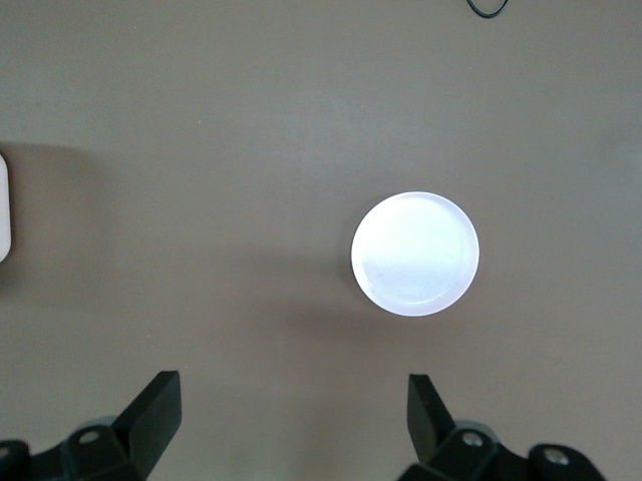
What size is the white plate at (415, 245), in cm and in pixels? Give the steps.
True span ≈ 18.4 cm
Opposite edges: (351, 254), (477, 254)
Apparent span = 477 − 351 = 126 px
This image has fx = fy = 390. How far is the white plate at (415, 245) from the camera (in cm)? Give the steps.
Depth = focal length × true span ÷ apparent span = 390 × 18.4 ÷ 126 = 57.0 cm
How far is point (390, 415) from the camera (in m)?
0.624
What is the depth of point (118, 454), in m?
0.102
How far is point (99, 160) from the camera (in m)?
0.595
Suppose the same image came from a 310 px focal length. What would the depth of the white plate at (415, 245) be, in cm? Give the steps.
Depth = focal length × true span ÷ apparent span = 310 × 18.4 ÷ 126 = 45.3 cm
